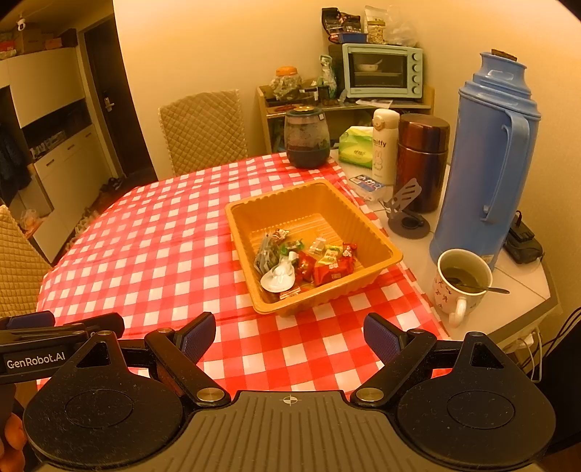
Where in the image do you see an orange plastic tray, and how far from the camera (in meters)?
(373, 232), 0.404 meters

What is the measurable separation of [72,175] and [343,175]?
2.730 m

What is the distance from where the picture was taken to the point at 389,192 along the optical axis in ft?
2.010

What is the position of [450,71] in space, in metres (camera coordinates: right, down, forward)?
(0.755, -0.843, 0.900)

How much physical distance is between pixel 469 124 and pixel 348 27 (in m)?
1.358

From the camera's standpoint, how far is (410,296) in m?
0.379

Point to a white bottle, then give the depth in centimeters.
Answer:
(383, 145), 57.1 centimeters

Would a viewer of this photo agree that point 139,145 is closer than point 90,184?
No

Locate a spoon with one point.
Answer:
(461, 287)

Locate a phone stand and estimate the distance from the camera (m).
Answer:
(408, 230), 0.498 m

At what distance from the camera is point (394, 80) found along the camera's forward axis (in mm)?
1140

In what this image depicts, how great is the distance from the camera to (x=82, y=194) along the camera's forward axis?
2188 millimetres

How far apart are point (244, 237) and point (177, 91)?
51.70 inches

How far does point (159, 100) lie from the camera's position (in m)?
1.276

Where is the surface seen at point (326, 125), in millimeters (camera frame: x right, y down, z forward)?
(100, -341, 678)

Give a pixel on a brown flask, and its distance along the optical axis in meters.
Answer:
(422, 159), 0.466 meters

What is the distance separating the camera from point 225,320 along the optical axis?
0.389 m

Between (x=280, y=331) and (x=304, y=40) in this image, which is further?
(x=304, y=40)

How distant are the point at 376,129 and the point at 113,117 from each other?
3.308 m

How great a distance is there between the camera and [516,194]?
0.832 ft

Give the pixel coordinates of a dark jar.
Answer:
[307, 137]

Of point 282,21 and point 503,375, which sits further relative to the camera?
point 282,21

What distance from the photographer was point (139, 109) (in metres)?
1.284
